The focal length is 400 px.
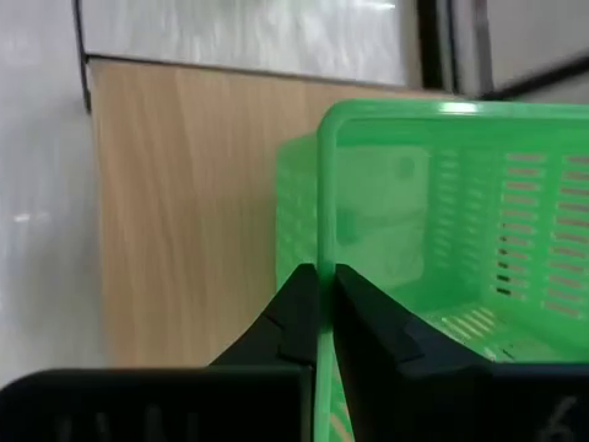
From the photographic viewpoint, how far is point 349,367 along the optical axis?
0.09 meters

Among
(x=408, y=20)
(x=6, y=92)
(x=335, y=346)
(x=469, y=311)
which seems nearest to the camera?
(x=335, y=346)

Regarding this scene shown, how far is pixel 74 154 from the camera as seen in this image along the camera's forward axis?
0.18 m

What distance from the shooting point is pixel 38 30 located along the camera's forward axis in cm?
17.7

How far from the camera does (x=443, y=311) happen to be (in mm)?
218

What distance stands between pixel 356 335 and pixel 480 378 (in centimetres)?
4.0

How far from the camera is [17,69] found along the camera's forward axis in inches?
6.83

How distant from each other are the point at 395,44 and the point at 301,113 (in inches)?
4.30

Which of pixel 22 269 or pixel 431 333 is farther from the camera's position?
pixel 22 269

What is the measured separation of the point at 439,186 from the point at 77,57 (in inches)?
7.52

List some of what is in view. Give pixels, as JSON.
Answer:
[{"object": "plank", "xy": [187, 210]}]

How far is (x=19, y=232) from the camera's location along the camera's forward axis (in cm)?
17.2

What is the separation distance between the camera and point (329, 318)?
0.10 meters

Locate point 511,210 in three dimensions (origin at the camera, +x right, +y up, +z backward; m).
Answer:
(0.108, 0.005, -0.199)

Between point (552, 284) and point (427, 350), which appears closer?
point (427, 350)

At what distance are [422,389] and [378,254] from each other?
165 mm

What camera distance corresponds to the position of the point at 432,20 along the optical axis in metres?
0.28

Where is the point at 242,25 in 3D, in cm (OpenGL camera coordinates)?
(-2.8, 10.6, -21.8)
